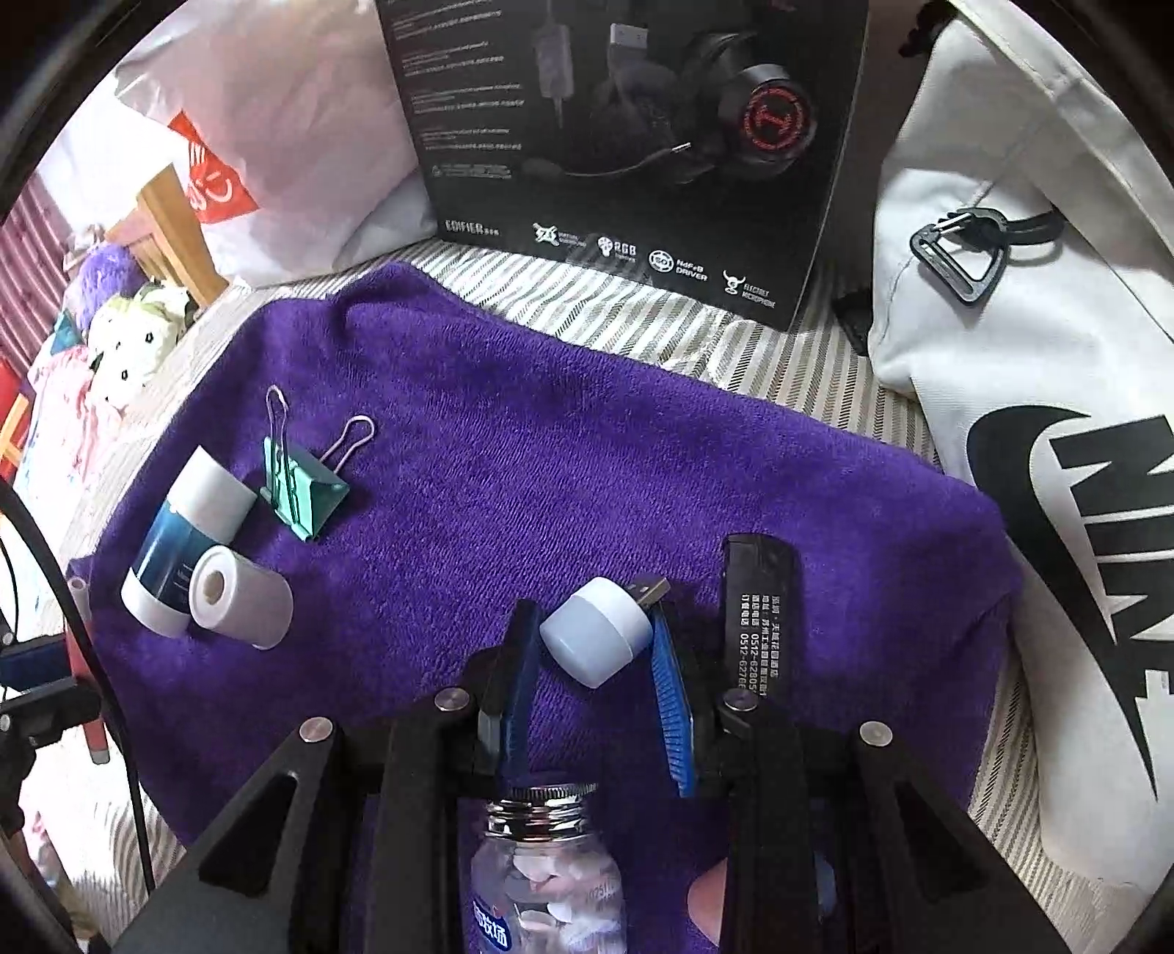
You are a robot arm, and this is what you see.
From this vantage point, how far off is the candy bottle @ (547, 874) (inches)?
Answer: Approximately 2.8 in
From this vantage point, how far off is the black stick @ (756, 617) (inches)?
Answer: Approximately 4.5 in
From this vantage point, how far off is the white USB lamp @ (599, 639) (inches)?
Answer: Approximately 4.2 in
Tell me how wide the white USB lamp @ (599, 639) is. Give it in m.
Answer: Approximately 0.022 m
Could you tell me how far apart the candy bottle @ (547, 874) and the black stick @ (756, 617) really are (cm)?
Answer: Approximately 8.4 cm
